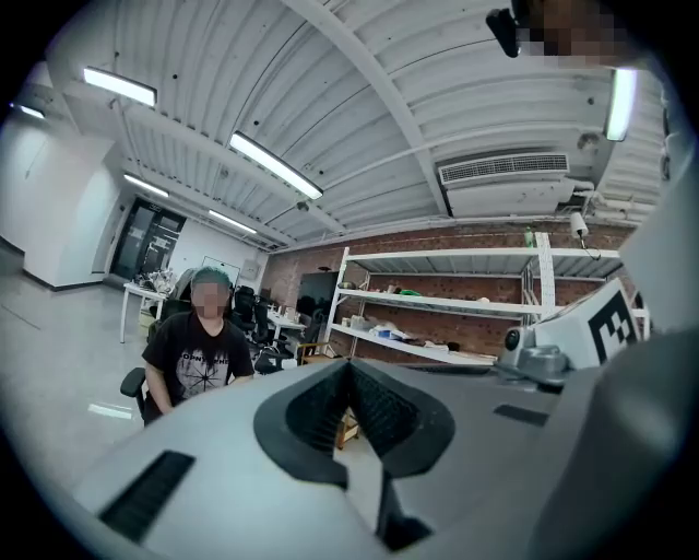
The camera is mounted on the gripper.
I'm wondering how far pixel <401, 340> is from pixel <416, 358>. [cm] 58 centimeters
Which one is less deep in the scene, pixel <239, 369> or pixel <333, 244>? Pixel <239, 369>
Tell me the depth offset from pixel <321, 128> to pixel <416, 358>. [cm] 39 centimeters
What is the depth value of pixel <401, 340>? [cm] 142 centimeters
